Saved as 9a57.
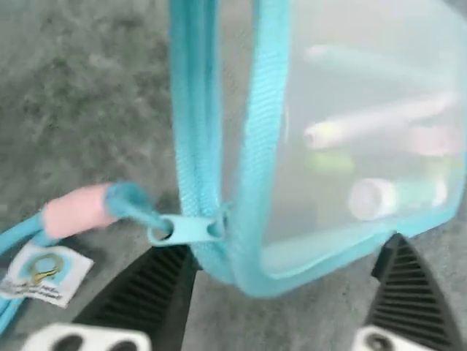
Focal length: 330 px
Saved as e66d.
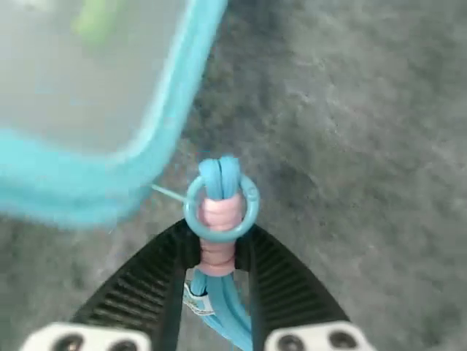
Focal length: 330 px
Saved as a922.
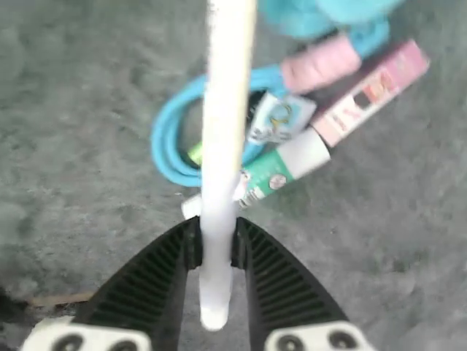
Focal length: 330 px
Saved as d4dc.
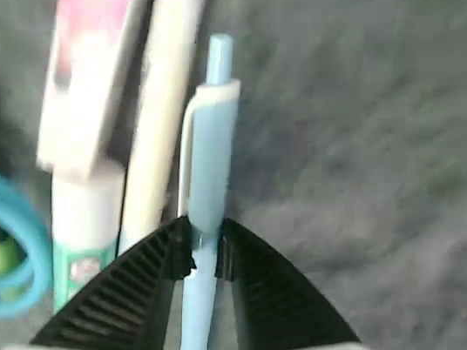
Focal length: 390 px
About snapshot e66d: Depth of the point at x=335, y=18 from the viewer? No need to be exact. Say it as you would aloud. One hundred sixty-eight millimetres.
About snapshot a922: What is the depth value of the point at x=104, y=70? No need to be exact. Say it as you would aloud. One hundred sixty-seven millimetres.
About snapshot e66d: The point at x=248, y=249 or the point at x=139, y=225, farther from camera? The point at x=139, y=225.
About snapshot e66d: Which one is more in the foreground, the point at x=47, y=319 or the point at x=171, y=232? The point at x=171, y=232.
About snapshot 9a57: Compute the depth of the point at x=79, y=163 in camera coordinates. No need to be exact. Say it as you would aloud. One hundred fifty-eight millimetres.
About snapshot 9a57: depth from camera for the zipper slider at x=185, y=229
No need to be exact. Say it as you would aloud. One hundred six millimetres.
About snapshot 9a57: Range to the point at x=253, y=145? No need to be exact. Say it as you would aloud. One hundred one millimetres.
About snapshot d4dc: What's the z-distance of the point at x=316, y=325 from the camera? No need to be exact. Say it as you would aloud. Eighty-eight millimetres.
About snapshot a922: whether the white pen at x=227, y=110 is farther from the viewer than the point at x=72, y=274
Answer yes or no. No.
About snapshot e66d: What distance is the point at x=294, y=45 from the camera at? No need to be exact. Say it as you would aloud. One hundred sixty-nine millimetres.
